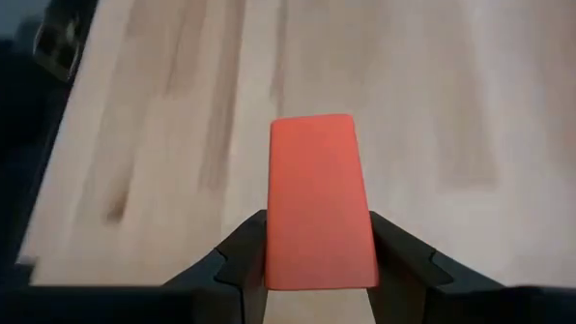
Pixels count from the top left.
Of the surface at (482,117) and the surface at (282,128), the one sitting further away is the surface at (482,117).
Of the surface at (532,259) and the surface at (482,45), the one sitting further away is the surface at (482,45).
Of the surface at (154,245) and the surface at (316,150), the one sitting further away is the surface at (154,245).
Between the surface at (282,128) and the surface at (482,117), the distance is 10.0 inches.
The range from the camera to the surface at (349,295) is 9.5 inches.
